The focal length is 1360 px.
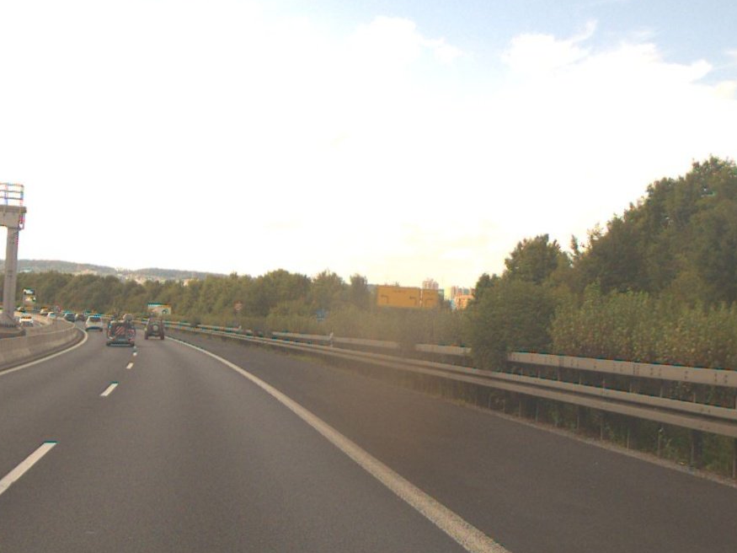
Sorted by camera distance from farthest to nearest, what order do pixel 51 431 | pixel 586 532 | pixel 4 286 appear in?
1. pixel 4 286
2. pixel 51 431
3. pixel 586 532

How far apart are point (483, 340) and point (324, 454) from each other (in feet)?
40.8

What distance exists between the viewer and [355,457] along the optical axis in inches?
638

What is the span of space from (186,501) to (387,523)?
2.10 metres

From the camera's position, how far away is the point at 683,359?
20917 millimetres

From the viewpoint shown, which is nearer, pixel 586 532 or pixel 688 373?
pixel 586 532

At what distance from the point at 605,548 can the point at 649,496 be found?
3.41 m

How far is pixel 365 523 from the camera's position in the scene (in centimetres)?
1086

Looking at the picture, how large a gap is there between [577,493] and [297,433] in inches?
276

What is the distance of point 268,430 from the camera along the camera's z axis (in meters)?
20.3

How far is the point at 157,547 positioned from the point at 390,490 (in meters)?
4.22

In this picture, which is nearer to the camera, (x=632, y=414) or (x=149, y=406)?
(x=632, y=414)

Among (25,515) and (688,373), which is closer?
(25,515)

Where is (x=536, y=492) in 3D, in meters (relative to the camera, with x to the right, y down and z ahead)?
(1.61, 1.99, 13.28)

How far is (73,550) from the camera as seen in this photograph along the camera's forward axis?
30.2 ft

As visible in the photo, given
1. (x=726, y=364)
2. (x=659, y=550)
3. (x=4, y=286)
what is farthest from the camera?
(x=4, y=286)

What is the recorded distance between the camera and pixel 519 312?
28.0m

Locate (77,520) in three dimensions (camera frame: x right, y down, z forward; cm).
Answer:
(-234, 187, 1074)

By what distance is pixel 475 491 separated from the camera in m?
13.4

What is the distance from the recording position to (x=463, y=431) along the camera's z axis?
68.5 feet

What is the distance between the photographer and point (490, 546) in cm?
983

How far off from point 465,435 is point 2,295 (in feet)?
152

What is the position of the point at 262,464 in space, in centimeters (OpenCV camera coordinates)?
(-120, 203, 1538)
